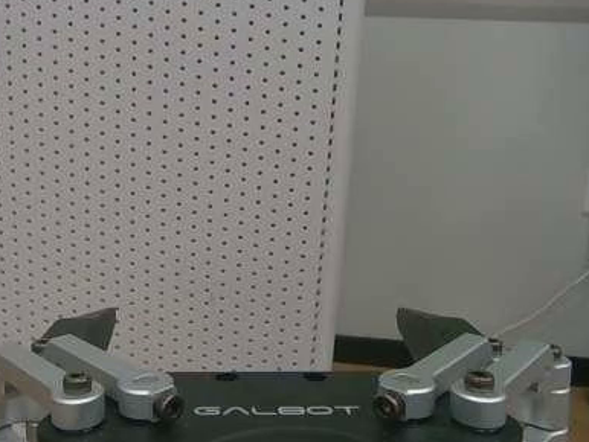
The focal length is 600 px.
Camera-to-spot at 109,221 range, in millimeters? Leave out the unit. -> 643
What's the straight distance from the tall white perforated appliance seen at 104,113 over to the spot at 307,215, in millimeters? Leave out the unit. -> 240
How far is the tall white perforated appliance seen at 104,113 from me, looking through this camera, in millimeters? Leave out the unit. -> 610
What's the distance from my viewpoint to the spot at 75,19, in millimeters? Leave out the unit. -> 582
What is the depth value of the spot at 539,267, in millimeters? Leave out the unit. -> 1199
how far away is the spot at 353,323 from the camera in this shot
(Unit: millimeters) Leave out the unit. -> 1242
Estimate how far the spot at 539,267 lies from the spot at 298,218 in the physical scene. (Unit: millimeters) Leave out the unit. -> 727
